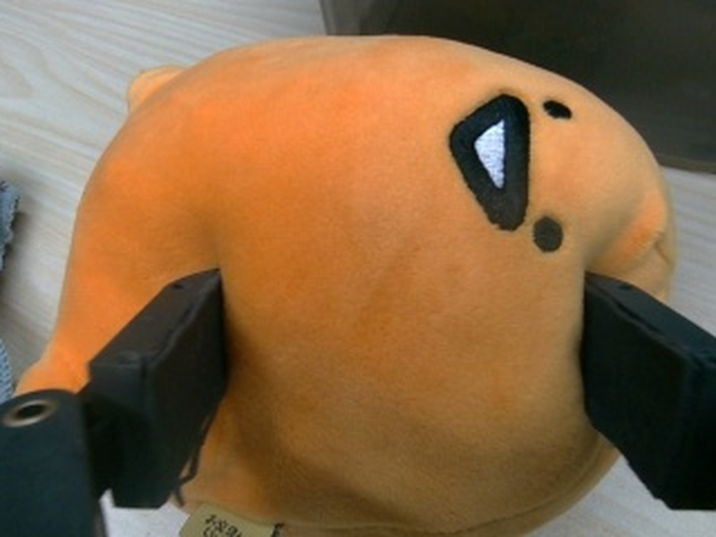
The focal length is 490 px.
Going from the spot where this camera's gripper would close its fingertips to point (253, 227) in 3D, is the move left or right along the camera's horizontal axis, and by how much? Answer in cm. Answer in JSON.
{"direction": "left", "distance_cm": 2.5}

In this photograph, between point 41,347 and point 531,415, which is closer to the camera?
point 531,415

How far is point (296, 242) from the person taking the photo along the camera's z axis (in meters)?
0.08

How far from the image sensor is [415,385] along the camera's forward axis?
0.08m

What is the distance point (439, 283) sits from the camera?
0.252 ft

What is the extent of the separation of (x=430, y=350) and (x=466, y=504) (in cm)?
2.9

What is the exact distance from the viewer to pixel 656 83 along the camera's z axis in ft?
0.72

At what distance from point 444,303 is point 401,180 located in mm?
21

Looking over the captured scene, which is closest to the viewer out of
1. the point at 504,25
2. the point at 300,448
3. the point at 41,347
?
the point at 300,448

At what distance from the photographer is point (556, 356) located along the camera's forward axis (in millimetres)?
82

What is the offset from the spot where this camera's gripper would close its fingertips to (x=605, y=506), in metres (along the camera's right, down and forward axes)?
(0.064, 0.063, 0.029)

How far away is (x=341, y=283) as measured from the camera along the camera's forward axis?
0.08 m

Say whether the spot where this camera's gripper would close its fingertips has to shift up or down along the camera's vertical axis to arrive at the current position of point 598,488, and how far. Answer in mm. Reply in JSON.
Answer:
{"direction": "down", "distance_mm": 59}

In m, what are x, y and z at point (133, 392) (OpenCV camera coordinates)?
(-0.028, 0.016, 0.061)

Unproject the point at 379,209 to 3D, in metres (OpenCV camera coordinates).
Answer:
(0.003, -0.009, 0.077)

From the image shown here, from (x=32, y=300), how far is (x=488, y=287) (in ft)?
0.59

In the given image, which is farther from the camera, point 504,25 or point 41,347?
point 504,25

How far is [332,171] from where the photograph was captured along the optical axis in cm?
7.8

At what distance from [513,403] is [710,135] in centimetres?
18.2

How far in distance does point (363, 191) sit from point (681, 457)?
0.06 meters

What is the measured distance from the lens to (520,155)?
0.08m

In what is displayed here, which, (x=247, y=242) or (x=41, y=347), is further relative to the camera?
(x=41, y=347)

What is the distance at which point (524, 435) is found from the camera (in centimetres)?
8.0

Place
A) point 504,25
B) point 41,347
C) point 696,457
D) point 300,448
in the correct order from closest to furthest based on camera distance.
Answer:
point 696,457
point 300,448
point 41,347
point 504,25

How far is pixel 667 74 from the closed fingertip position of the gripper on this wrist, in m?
0.20

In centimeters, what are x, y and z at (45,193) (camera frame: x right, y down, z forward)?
(-13.5, -3.3, 20.8)
